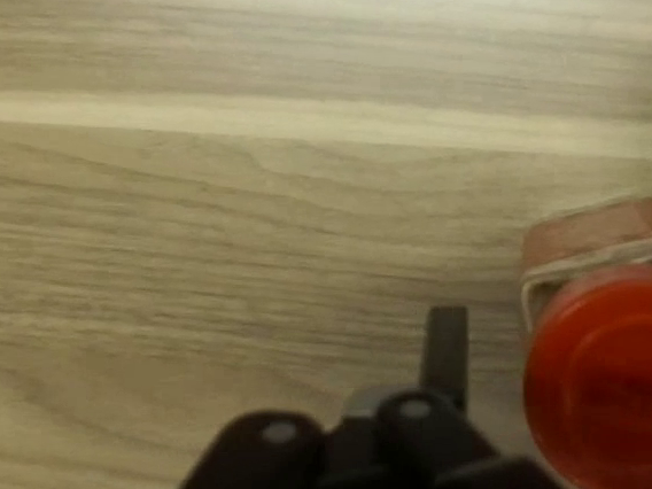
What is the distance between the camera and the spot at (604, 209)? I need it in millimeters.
I'd estimate 232 millimeters.

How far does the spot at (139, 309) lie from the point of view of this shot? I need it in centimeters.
29.1 centimeters or so.

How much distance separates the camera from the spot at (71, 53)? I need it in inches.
The spot at (71, 53) sits about 11.1 inches away.

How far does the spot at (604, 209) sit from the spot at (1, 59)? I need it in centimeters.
That's roughly 19.5 centimeters.

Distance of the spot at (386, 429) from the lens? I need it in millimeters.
Roughly 119 millimeters from the viewpoint.

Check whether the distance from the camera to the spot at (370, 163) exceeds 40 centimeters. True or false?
false

